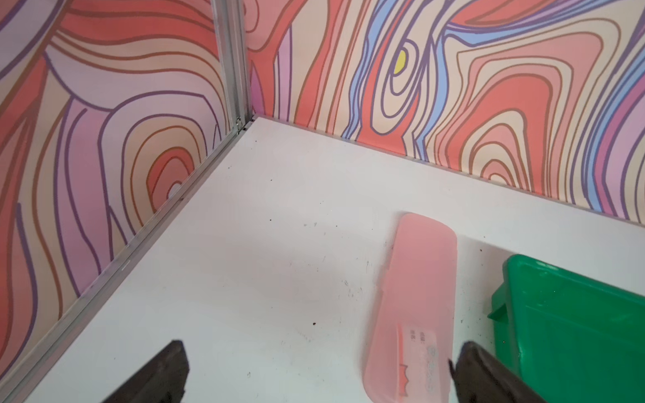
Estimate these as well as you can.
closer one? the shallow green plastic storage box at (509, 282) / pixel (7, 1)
pixel (7, 1)
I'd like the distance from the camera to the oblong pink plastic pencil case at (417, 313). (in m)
0.290m
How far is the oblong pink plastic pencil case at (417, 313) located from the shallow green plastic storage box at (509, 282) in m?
0.093m
